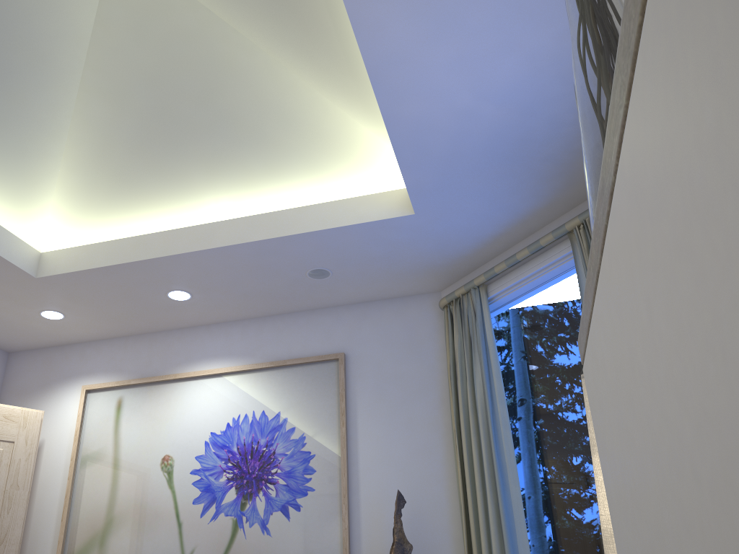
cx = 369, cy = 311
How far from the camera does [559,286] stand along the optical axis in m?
2.99

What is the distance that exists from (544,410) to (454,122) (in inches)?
54.0

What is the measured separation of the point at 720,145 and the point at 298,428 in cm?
343

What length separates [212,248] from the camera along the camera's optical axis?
10.2ft

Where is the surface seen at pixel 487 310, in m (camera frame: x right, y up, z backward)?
(0.59, 0.00, -3.21)

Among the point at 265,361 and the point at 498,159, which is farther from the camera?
the point at 265,361

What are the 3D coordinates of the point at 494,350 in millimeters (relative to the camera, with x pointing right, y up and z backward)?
(612, -194, -3123)

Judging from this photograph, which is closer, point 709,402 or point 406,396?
point 709,402

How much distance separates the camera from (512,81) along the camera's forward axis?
217 centimetres

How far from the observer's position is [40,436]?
12.3 ft

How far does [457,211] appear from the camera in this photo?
2893 mm

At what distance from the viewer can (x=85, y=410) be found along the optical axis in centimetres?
389

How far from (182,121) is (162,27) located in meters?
0.41

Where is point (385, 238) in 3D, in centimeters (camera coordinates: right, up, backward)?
(8, 35, -308)

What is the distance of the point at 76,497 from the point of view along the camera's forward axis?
3.67 metres

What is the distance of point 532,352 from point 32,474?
2.88 meters

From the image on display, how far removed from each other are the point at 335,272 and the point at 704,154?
3.19m

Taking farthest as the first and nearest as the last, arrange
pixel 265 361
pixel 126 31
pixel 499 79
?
1. pixel 265 361
2. pixel 126 31
3. pixel 499 79

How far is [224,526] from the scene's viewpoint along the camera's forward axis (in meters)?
3.39

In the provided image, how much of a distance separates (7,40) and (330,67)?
134 cm

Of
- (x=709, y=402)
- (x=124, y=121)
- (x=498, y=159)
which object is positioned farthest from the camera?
(x=124, y=121)

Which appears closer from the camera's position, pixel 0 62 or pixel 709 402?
pixel 709 402

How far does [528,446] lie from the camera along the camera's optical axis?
2.96 meters
